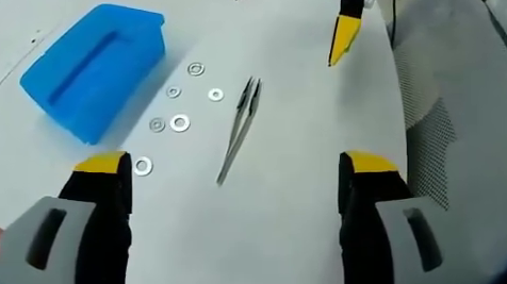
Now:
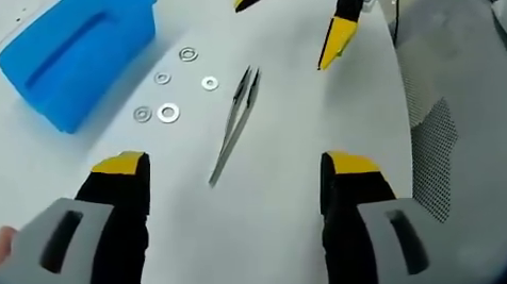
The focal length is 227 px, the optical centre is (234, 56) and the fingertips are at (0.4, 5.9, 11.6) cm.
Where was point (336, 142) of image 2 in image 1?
[349, 142]
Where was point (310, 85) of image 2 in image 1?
[311, 90]
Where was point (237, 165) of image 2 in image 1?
[243, 167]
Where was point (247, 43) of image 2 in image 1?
[250, 53]
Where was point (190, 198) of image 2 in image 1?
[199, 198]
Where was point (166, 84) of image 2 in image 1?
[177, 97]
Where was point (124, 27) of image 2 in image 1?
[135, 47]
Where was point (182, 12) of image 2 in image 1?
[188, 27]
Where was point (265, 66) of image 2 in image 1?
[267, 76]
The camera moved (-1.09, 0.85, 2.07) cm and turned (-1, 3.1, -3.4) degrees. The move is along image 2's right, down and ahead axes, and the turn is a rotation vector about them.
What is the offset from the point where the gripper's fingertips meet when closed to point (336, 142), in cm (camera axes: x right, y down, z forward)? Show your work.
Match in image 1: (349, 142)
Lens distortion: too large to triangulate
Estimated depth ≈ 17.7 cm
Right of the camera ≈ 9.0 cm
Down from the camera ≈ 7.6 cm
Offset = (right, down, depth) - fingertips = (9.0, 7.6, 17.7) - (0.4, 5.9, 11.6) = (8.6, 1.7, 6.1) cm
Between the fingers? no
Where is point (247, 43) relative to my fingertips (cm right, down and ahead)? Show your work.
Match in image 1: (250, 53)
Lens distortion: small
Corrected for the turn = (250, 53) rotated by (1, -3.1, 3.4) degrees = (238, 50)
Shift in x = 238 - 247 = -9 px, too small to triangulate
Estimated depth ≈ 26.1 cm
Right of the camera = (x - centre x) × depth / focal length = (247 - 234) × 26.1 / 227 = 1.5 cm
Down from the camera = (y - centre y) × depth / focal length = (43 - 56) × 26.1 / 227 = -1.5 cm
Offset = (right, down, depth) - fingertips = (1.5, -1.5, 26.1) - (0.4, 5.9, 11.6) = (1.1, -7.4, 14.5) cm
Between the fingers? no
